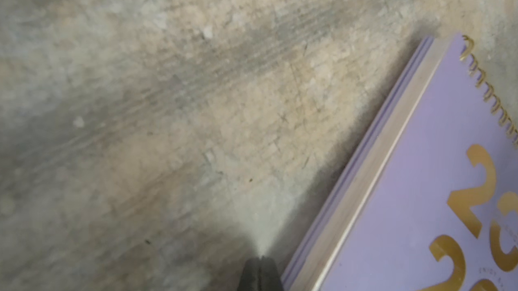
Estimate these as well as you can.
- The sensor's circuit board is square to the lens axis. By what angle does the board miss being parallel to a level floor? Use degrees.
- ~23 deg
